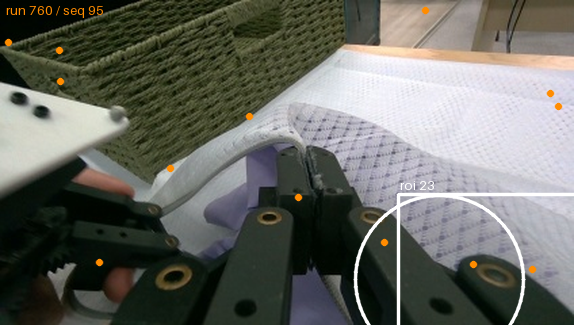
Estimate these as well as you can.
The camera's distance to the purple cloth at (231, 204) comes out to 21.5 cm.
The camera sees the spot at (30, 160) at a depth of 8.3 cm.
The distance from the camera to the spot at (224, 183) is 27.1 cm.
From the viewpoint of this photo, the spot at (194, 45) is 27.6 cm away.
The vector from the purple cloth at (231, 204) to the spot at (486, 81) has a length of 30.5 cm.
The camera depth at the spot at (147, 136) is 26.7 cm.
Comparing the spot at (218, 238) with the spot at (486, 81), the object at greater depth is the spot at (486, 81).
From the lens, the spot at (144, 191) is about 28.6 cm away.
